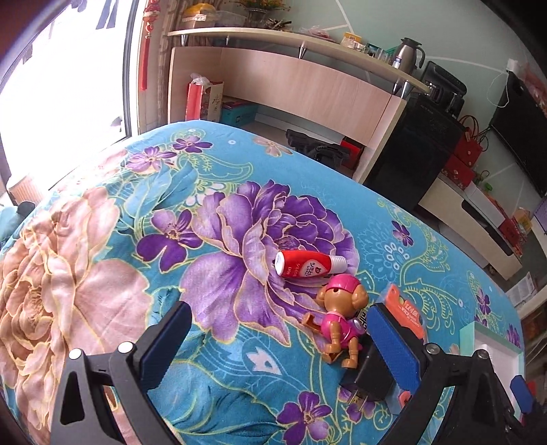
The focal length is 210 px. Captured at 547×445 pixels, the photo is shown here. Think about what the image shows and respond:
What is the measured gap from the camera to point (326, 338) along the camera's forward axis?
0.156m

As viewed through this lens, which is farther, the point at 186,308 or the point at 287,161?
the point at 287,161

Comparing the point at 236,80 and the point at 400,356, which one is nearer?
the point at 400,356

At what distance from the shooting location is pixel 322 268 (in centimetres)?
19.8

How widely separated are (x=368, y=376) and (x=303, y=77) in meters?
1.419

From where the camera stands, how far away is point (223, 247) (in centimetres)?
20.0

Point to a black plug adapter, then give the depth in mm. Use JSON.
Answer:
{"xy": [371, 378], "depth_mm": 128}

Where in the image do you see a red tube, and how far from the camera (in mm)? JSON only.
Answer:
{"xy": [309, 268], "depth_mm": 193}

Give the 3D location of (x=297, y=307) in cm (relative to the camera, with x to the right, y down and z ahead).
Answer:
(1.8, 5.9, 18.2)

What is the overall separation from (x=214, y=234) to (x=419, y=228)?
0.326 meters

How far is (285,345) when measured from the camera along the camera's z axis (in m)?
0.156

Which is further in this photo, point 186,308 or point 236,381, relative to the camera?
point 236,381

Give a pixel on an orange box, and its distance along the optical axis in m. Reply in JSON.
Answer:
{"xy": [408, 313], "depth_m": 0.181}

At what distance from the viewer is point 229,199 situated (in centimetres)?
24.3

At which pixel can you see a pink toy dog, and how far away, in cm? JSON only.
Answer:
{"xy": [340, 321], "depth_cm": 15.6}

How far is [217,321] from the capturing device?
0.155 metres

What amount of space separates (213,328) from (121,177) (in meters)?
0.230

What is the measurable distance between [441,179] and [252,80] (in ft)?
4.482

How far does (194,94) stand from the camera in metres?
0.940

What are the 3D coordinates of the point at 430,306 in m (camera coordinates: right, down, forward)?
(0.203, 0.086, 0.216)

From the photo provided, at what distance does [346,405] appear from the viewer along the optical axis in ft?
0.425
